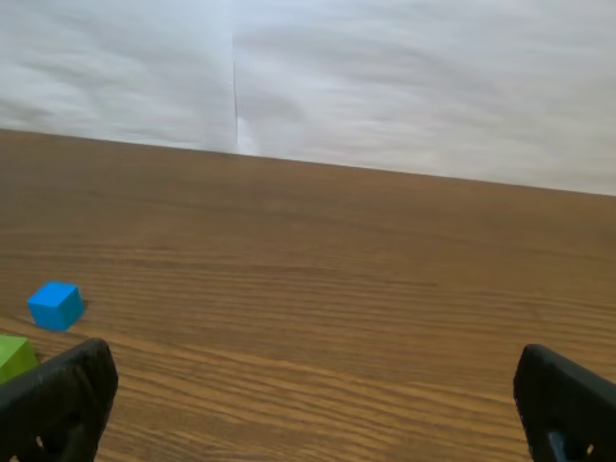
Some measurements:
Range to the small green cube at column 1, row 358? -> The camera is 27.2 cm from the small green cube at column 1, row 358.
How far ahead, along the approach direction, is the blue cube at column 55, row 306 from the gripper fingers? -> It's 17.9 cm.
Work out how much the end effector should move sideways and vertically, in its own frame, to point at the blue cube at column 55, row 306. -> To center the blue cube at column 55, row 306 on the tool axis, the gripper moves 20.0 cm to the left and 12.5 cm down.
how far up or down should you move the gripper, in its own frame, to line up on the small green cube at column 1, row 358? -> The up/down offset of the small green cube at column 1, row 358 from the tool axis, in the gripper frame, is 12.6 cm down.
